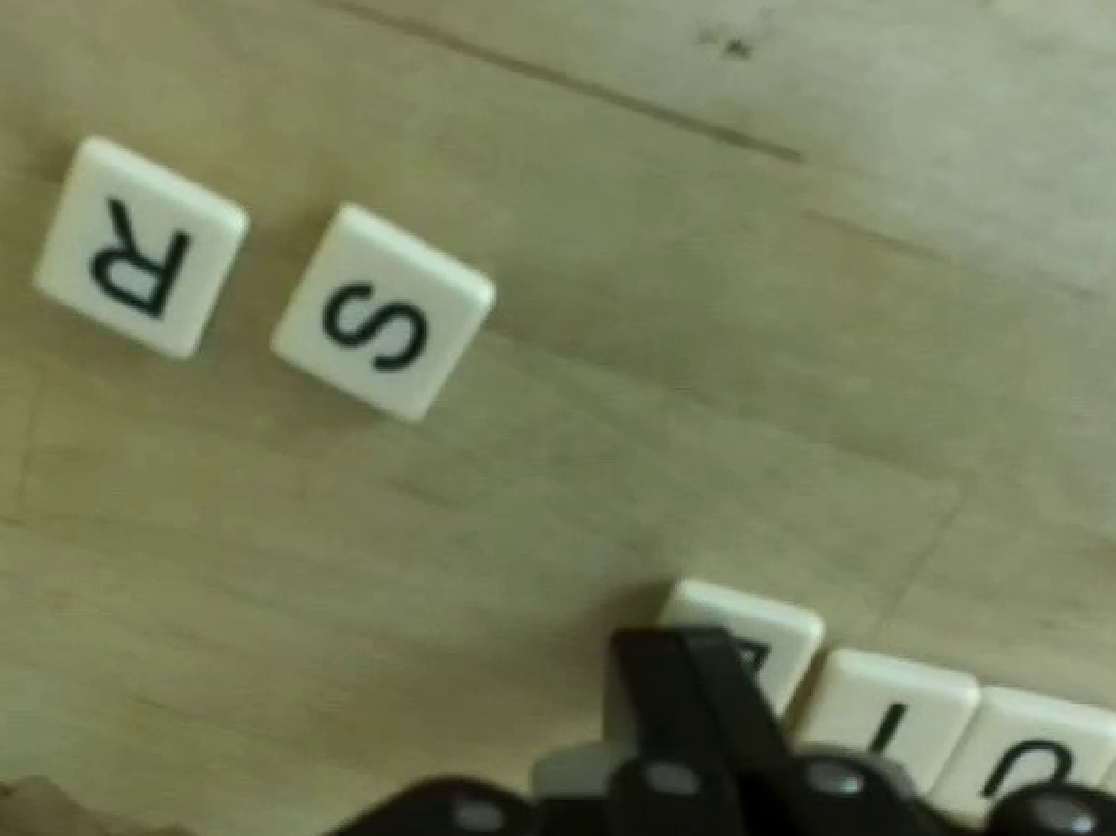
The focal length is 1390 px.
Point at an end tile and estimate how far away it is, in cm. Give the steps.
Location: (753, 621)
Edge pixels: (666, 594), (809, 669)
Apparent span = sqrt((809 - 666)^2 + (669 - 594)^2) = 161 px
True span: about 2.1 cm
Depth = focal length * true span / apparent span = 1390 * 2.1 / 161 = 18.1 cm
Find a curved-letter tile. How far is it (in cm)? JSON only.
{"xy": [1026, 748], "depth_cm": 17.4}
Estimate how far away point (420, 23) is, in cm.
13.5
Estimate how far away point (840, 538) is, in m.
0.163
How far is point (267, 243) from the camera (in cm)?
15.1
